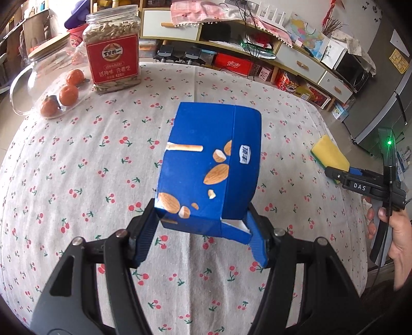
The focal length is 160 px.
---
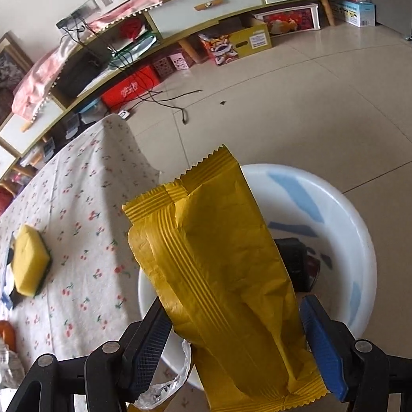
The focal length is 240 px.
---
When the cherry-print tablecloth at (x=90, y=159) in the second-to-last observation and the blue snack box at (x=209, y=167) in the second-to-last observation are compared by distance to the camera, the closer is the blue snack box.
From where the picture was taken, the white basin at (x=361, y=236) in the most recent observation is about 15.7 centimeters away.
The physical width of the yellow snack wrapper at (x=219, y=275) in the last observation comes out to 5.3 centimeters.
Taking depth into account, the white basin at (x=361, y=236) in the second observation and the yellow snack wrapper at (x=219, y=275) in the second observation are 11.7 centimeters apart.
